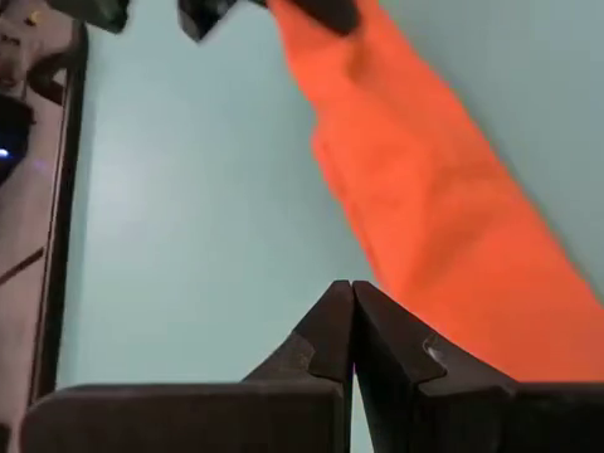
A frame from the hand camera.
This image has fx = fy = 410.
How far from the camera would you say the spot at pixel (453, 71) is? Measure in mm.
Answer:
approx. 245 mm
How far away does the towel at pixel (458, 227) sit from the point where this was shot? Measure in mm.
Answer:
approx. 202 mm
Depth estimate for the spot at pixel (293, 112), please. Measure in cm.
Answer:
approx. 32.5 cm
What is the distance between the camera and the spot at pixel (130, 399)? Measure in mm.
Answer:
approx. 35 mm
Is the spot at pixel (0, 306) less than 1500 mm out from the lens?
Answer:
no
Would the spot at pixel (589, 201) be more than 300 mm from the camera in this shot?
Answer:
no
